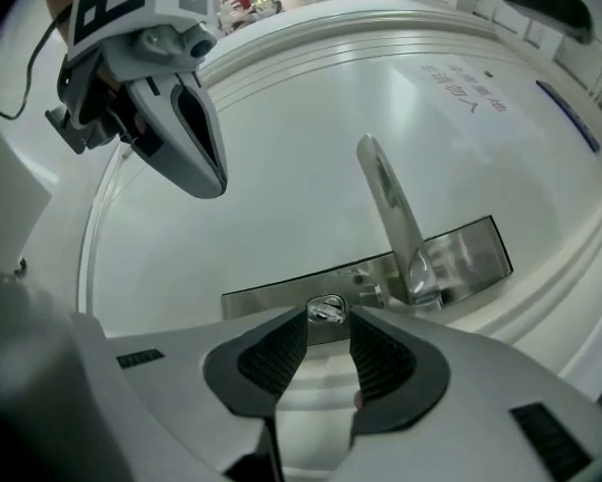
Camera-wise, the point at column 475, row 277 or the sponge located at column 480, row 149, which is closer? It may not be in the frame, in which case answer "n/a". n/a
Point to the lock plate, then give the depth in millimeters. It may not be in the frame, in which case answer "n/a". column 284, row 292, 178 mm
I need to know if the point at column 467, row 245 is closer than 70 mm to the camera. Nope.
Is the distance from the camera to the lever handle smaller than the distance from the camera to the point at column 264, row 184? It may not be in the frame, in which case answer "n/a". Yep.
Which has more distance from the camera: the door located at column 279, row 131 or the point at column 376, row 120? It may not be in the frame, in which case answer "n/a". I'd go with the door located at column 279, row 131.
